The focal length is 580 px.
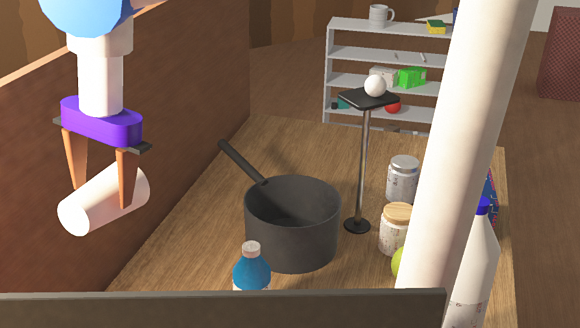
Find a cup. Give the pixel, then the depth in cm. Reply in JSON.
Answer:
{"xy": [100, 201], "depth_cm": 70.8}

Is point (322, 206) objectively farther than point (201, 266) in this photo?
Yes

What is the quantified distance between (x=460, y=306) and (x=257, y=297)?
52.6 centimetres

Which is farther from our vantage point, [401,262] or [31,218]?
[31,218]

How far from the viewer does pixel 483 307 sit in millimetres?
886

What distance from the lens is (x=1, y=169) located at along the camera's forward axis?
80.7cm

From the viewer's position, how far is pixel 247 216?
1.152 metres

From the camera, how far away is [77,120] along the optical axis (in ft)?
2.225

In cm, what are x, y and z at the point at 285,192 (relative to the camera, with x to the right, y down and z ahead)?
(-1.0, 6.3, 129.0)

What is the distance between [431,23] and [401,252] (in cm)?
165.1

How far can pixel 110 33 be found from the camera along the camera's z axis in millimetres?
614

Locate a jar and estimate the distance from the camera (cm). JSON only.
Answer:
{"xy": [403, 179], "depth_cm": 134.0}

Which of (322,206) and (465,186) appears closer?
(465,186)

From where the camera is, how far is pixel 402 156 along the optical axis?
1.375 m

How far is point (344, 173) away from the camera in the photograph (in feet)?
4.944

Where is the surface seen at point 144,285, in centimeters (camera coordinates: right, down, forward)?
(-27.9, 23.5, 112.2)

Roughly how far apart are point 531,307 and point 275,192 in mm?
1228

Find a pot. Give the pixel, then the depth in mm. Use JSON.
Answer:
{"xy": [292, 211], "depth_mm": 1315}

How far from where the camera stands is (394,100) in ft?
3.708

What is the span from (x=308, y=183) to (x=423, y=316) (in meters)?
0.819

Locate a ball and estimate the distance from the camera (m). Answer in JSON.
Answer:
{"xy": [375, 85], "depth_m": 1.114}
